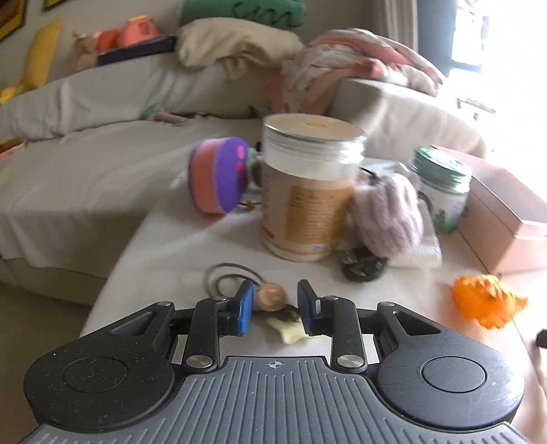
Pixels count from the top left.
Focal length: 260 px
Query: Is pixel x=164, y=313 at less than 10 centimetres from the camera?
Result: Yes
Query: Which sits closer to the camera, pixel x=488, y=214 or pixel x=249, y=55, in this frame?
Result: Pixel x=488, y=214
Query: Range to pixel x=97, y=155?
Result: 55.0 centimetres
